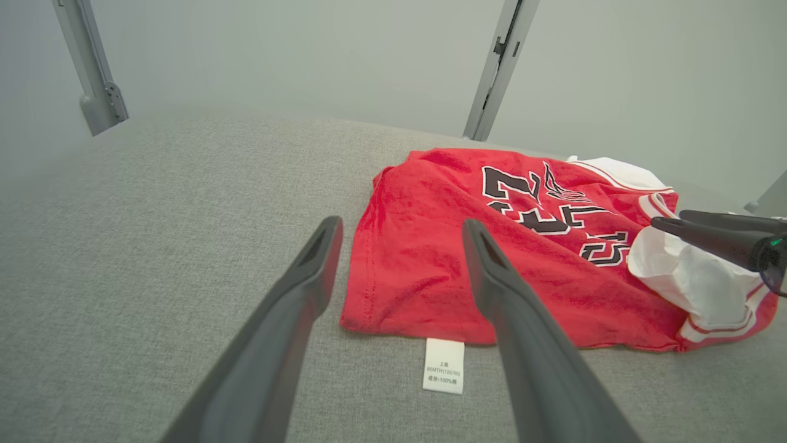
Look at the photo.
In terms of distance to the camera, between the jersey near x=564, y=211 and the white care label near x=444, y=365 the larger belongs to the jersey.
As the crow flies, the white care label near x=444, y=365 to the jersey near x=564, y=211 is 21.0 cm.
The estimated width of the white care label near x=444, y=365 is 2.5 cm.
